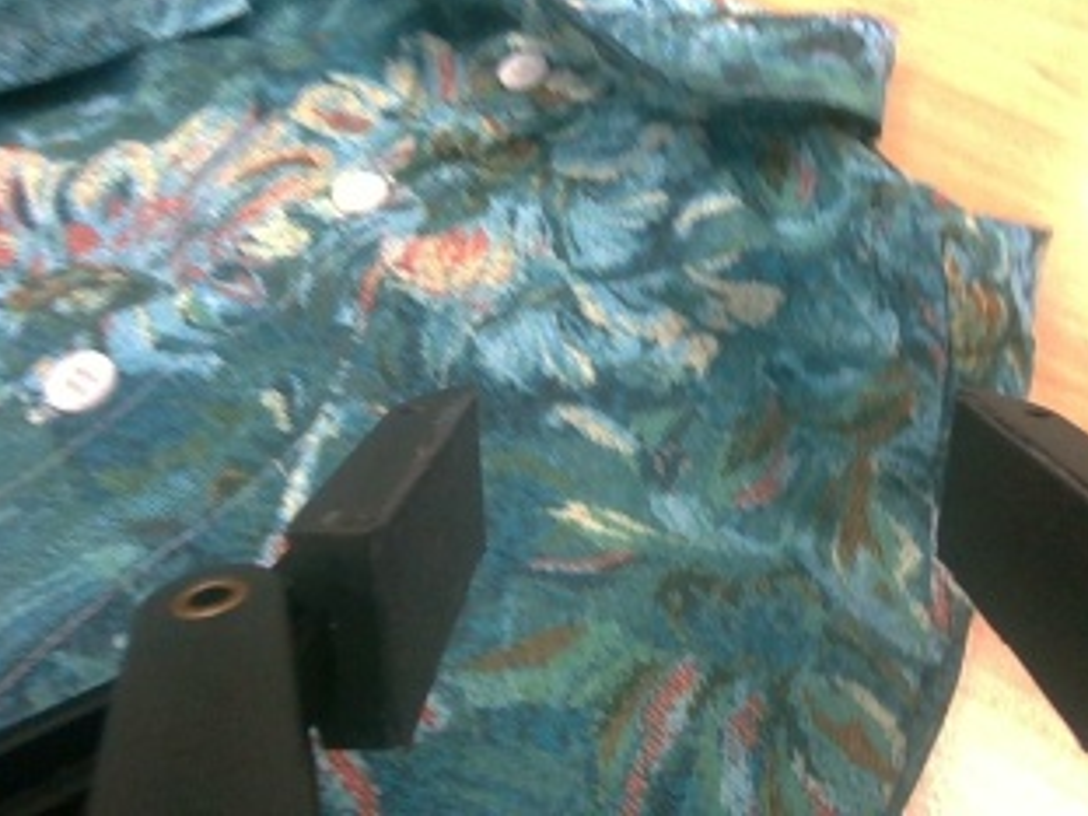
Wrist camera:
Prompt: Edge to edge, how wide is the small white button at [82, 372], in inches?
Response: 0.6

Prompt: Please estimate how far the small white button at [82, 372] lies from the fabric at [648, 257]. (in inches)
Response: 4.6

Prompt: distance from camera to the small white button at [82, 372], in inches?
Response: 5.9

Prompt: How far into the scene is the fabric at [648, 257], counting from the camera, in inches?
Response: 6.6

